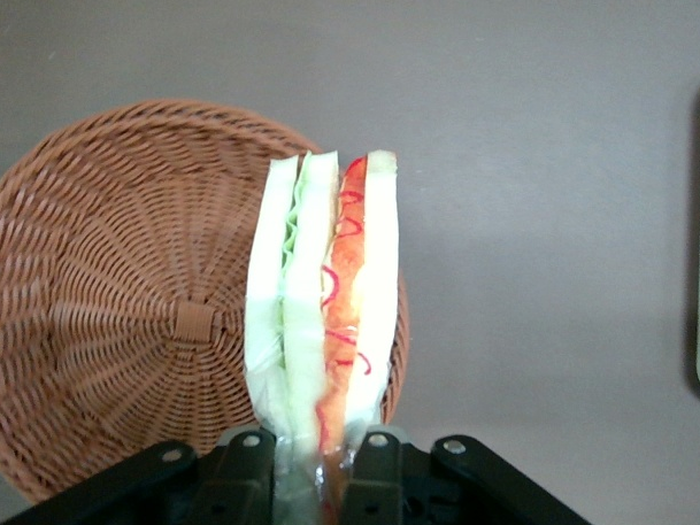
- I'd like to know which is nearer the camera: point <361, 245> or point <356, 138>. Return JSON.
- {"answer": "point <361, 245>"}
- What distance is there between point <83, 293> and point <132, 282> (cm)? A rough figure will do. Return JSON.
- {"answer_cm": 4}
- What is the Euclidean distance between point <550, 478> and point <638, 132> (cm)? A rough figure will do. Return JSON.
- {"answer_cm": 28}
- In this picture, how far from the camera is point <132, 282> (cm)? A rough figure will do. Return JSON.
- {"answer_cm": 32}
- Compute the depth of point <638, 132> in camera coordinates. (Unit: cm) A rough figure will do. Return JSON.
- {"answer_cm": 34}
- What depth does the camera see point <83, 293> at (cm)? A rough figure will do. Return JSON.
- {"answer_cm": 32}
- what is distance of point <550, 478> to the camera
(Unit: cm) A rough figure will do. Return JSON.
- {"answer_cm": 35}
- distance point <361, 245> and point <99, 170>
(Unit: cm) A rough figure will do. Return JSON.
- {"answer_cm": 24}
